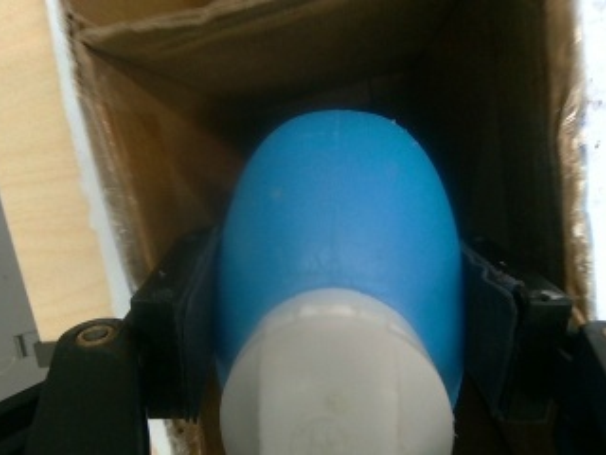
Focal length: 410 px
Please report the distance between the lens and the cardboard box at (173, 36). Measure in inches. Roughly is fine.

4 in

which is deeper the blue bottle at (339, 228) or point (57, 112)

point (57, 112)

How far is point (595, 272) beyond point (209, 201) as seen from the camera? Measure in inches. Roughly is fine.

4 in

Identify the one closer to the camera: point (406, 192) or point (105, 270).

point (406, 192)

